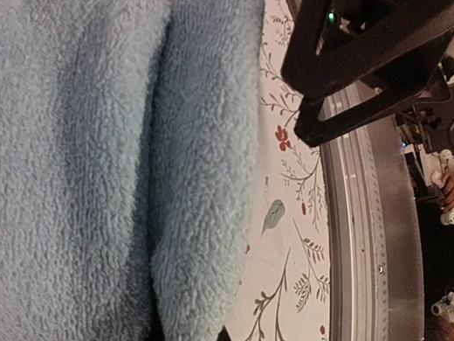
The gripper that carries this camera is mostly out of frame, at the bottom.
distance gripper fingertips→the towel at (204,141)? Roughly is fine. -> 6 cm
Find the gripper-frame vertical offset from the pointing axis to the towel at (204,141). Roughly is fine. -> 6 cm up
